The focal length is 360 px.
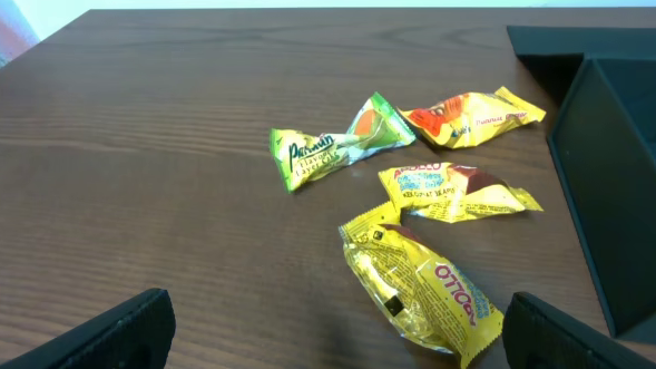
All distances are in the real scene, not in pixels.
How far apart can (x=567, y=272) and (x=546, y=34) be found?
1.181 feet

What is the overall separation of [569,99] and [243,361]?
0.310m

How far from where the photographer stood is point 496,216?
0.888 feet

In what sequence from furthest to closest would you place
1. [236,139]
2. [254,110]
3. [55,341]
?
[254,110] → [236,139] → [55,341]

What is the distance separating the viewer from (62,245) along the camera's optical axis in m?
0.285

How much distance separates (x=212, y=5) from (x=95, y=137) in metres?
0.353

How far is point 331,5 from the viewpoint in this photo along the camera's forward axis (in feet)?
1.927

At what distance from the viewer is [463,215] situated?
0.265m

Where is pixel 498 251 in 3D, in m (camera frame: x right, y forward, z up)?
(0.120, 0.251, -0.047)

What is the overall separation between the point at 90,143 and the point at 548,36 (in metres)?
0.553

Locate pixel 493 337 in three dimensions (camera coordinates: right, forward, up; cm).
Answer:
(9.3, 20.0, -8.6)

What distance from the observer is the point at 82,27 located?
59.3 centimetres

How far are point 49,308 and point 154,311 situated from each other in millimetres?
226

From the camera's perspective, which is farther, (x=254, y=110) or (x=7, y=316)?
(x=254, y=110)

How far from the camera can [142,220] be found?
0.973 ft

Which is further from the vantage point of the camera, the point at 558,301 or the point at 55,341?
the point at 558,301

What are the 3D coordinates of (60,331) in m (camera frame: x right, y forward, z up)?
(-0.174, 0.237, -0.096)

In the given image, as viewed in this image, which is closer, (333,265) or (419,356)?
(419,356)

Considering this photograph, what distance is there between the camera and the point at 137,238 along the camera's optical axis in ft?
0.933

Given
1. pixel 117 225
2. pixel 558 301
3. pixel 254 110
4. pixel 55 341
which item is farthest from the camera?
pixel 254 110

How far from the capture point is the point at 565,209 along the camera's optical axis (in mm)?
270

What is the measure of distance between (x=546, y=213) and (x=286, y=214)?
199 millimetres

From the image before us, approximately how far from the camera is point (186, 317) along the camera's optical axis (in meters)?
0.237
